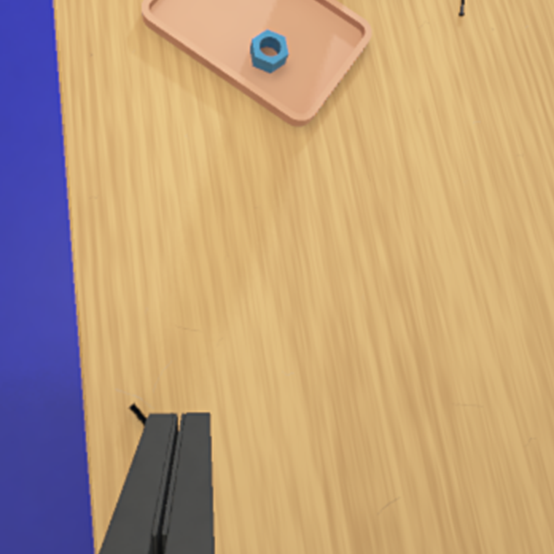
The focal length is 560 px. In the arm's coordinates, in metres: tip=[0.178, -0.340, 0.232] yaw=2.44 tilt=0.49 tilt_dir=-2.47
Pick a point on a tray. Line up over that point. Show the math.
Tray: at (250, 2)
Spot straight below the gripper: (173, 404)
Error right in the image: about 0.053 m
Error up in the image: about 0.303 m
Image right, in the arm's axes = (cos(yaw), sin(yaw)) = (cos(2.44), sin(2.44)) = (-0.764, 0.645)
Image up, in the arm's axes = (-sin(yaw), cos(yaw)) = (-0.645, -0.764)
Move = error right * image right + error up * image up = 0.053 * (-0.764, 0.645) + 0.303 * (-0.645, -0.764) = (-0.236, -0.197) m
New position = tip + move = (0.178, -0.340) + (-0.236, -0.197) = (-0.058, -0.537) m
Distance to move = sqrt((-0.236)^2 + (-0.197)^2) = 0.307 m
Lined up already (within 0.02 m)? 0.307 >= 0.02, so no
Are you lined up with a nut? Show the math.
Nut: at (268, 42)
Spot straight below the gripper: (173, 404)
Error right in the image: about 0.065 m
Error up in the image: about 0.263 m
Image right, in the arm's axes = (cos(yaw), sin(yaw)) = (cos(2.44), sin(2.44)) = (-0.764, 0.645)
Image up, in the arm's axes = (-sin(yaw), cos(yaw)) = (-0.645, -0.764)
Move = error right * image right + error up * image up = 0.065 * (-0.764, 0.645) + 0.263 * (-0.645, -0.764) = (-0.219, -0.159) m
New position = tip + move = (0.178, -0.340) + (-0.219, -0.159) = (-0.041, -0.499) m
Distance to move = sqrt((-0.219)^2 + (-0.159)^2) = 0.271 m
Lined up (within 0.02 m)? 0.271 >= 0.02, so no
